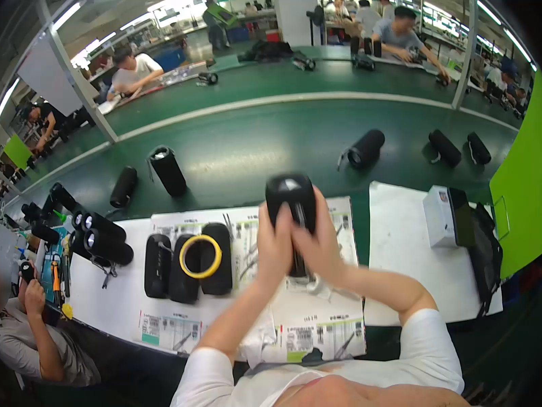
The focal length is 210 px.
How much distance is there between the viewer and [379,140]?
1.886 feet

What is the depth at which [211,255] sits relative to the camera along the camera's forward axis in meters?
0.43

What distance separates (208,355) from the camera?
0.818ft

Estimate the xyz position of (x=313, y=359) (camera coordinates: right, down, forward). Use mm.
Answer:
(92, 311, 325)

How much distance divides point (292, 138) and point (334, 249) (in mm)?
472

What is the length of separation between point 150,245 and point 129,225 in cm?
19.0

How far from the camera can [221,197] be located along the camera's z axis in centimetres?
57.5

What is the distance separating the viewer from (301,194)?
0.26 m

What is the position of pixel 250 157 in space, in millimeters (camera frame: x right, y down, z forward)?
(-64, -147, 649)

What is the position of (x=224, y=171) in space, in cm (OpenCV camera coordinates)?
(-14.2, -9.9, 62.5)

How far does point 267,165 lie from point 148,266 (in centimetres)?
43.9

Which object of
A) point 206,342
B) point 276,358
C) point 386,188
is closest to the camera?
point 206,342

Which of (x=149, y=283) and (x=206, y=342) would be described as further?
(x=149, y=283)

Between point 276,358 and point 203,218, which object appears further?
point 203,218

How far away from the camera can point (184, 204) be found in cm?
58.4

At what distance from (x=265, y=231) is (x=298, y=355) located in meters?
0.28

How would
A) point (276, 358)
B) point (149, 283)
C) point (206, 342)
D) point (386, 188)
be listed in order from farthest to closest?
point (386, 188)
point (149, 283)
point (276, 358)
point (206, 342)

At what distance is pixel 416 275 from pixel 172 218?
0.67 meters

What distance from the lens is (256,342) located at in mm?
356

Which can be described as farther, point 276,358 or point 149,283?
point 149,283

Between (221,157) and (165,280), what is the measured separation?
1.415 feet

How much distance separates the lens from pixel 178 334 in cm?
37.6

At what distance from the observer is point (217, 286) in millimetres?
397
